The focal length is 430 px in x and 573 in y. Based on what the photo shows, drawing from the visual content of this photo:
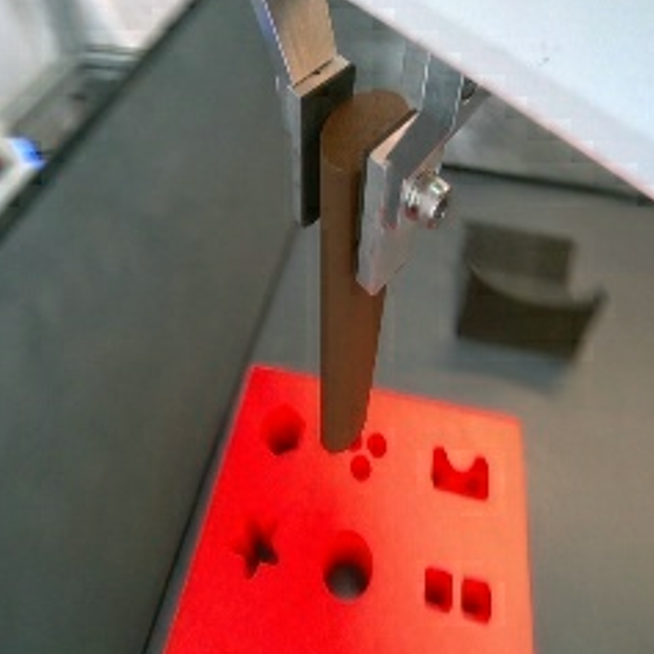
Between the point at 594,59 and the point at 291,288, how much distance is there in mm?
448

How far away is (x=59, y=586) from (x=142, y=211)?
0.238 metres

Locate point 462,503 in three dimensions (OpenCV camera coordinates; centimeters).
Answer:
(10.0, 9.8, 32.0)

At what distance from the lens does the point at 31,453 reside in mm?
293

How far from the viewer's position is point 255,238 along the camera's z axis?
49.3 centimetres

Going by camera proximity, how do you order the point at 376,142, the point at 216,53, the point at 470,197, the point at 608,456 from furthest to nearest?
the point at 470,197, the point at 216,53, the point at 608,456, the point at 376,142

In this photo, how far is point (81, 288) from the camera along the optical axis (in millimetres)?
341

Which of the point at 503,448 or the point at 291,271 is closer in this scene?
the point at 503,448

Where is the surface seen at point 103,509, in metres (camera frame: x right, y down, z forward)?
(-0.167, 0.102, 0.320)

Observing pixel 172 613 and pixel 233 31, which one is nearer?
pixel 172 613

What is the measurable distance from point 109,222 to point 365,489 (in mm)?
274

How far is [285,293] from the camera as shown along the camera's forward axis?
49.9 centimetres

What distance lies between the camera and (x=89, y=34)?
903mm

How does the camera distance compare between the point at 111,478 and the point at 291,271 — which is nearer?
the point at 111,478

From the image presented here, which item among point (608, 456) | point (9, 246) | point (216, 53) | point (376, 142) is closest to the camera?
point (376, 142)

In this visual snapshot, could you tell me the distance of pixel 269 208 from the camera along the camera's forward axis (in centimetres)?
51.9

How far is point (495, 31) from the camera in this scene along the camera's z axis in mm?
68

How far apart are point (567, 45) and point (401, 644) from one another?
0.281 metres

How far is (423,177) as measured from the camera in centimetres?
11.2

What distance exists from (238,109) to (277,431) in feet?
1.009

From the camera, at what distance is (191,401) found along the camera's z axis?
392 mm

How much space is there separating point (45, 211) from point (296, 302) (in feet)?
0.820

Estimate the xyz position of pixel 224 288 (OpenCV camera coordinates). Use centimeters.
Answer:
(-10.6, -3.0, 44.5)
